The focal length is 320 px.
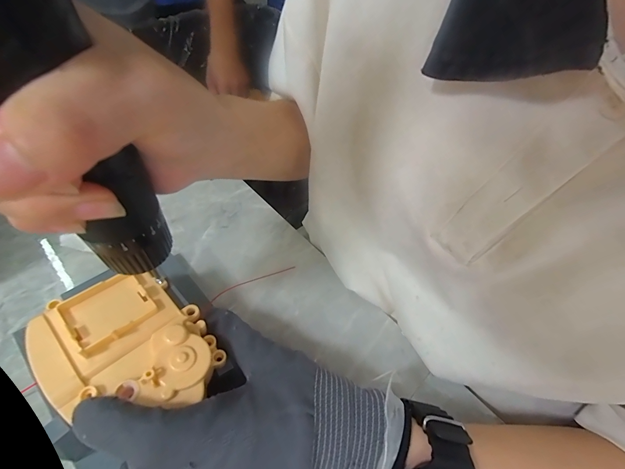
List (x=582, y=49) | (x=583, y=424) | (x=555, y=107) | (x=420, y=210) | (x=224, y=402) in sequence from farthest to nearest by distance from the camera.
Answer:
(x=583, y=424)
(x=420, y=210)
(x=224, y=402)
(x=555, y=107)
(x=582, y=49)

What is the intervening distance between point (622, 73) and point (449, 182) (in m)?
0.07

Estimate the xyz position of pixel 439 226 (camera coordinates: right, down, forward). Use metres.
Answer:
(0.070, -0.004, 0.177)

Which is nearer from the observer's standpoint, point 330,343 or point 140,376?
point 140,376

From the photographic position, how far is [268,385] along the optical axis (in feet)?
0.56

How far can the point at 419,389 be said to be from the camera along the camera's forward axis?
241 mm

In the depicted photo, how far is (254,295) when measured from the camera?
264 millimetres

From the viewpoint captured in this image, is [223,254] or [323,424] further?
[223,254]

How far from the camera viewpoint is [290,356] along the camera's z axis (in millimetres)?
187

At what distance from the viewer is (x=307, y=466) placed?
0.517 feet

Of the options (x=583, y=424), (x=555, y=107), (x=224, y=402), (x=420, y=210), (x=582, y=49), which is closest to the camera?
(x=582, y=49)

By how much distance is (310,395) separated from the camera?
0.17 meters

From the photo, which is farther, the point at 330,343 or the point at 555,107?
the point at 330,343

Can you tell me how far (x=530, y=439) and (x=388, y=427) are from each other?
0.10 meters

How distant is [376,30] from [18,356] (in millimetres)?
299

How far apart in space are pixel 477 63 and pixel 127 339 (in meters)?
0.22

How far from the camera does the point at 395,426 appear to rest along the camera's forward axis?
169 mm

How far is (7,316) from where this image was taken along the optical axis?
226mm

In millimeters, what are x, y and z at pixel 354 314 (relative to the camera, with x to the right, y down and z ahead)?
(35, 67, 268)

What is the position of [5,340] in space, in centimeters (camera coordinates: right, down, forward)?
(-20.6, 7.1, 21.5)

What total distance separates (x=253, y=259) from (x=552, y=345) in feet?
0.71

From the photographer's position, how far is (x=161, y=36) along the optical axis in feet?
2.36

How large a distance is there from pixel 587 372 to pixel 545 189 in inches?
3.92
